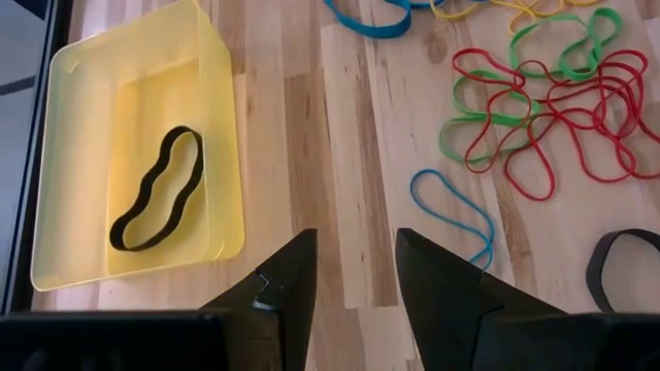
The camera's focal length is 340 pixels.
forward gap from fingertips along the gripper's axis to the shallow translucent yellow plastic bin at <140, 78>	32.6 cm.
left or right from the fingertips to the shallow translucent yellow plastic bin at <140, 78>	Left.
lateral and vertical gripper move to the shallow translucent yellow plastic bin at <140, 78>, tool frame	24.4 cm left, 4.3 cm up.
